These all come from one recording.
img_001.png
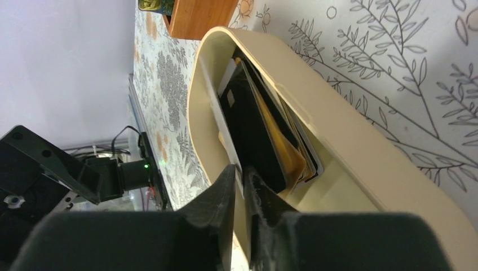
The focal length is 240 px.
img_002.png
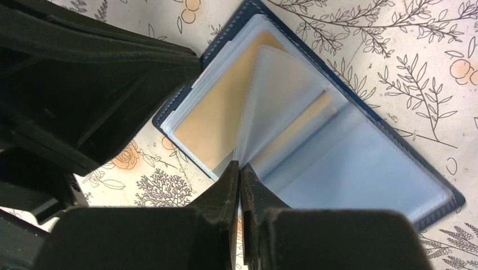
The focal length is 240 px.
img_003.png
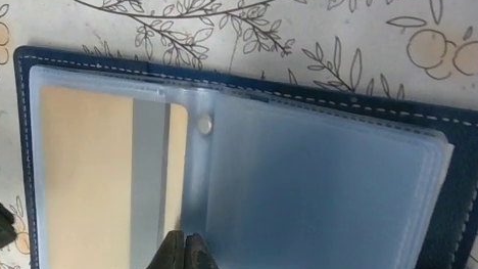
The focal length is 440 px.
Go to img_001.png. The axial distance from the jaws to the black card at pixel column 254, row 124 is 18 mm.
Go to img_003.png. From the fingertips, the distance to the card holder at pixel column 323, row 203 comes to 50 mm.
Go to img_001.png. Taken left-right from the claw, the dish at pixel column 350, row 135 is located 43 mm to the right.
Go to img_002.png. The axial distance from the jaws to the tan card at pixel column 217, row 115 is 30 mm.
